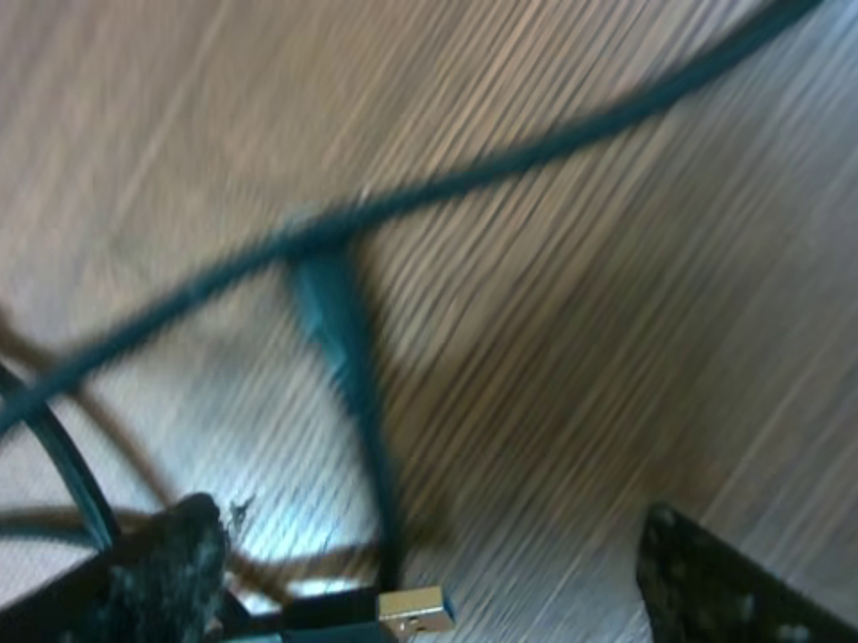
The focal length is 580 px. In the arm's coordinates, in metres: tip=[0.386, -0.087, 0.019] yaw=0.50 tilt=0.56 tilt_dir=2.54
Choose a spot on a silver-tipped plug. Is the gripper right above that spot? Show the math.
Silver-tipped plug: pixel (420, 611)
Where the gripper would land: (470, 486)
Offset right in the picture: about -0.008 m
Offset up in the picture: about -0.023 m
Picture right, in the arm's axes = (cos(yaw), sin(yaw)) = (cos(0.50), sin(0.50)) = (0.878, 0.479)
Picture up, in the arm's axes = (-sin(yaw), cos(yaw)) = (-0.479, 0.878)
Move = offset right * picture right + offset up * picture up = -0.008 * (0.878, 0.479) + (-0.023) * (-0.479, 0.878) = (0.004, -0.024) m
Goal = tip + move = (0.386, -0.087) + (0.004, -0.024) = (0.390, -0.111) m
Length of the move = sqrt(0.004^2 + (-0.024)^2) = 0.024 m
Lined up (within 0.02 m)? 0.024 >= 0.02, so no
